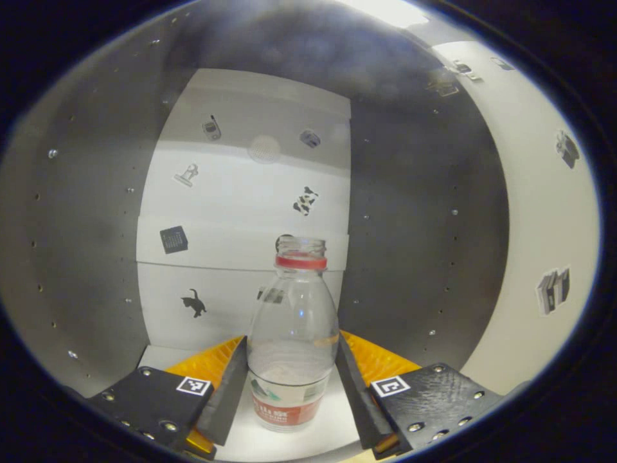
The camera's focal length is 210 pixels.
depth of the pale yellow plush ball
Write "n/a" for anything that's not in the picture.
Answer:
n/a
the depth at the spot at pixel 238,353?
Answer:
Approximately 10.6 centimeters
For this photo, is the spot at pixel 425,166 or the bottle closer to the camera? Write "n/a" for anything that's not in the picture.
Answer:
The bottle
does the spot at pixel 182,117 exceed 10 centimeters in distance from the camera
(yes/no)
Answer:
Yes
